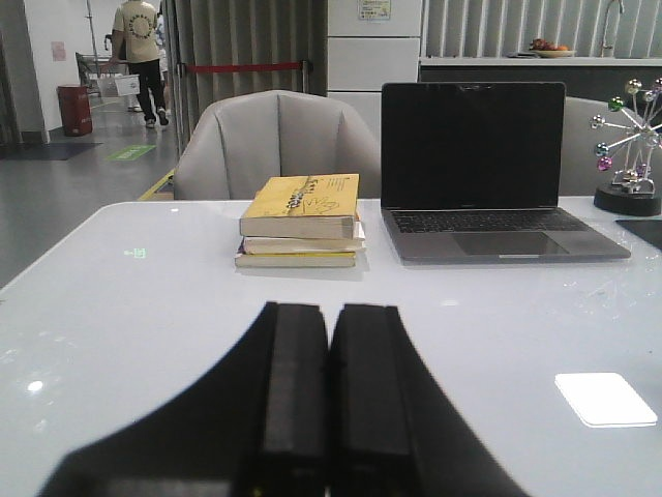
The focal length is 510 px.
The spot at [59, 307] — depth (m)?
About 0.548 metres.
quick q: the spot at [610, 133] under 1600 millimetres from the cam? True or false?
True.
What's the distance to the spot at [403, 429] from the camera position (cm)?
About 7.5 centimetres.
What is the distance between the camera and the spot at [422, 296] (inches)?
About 22.4 inches.
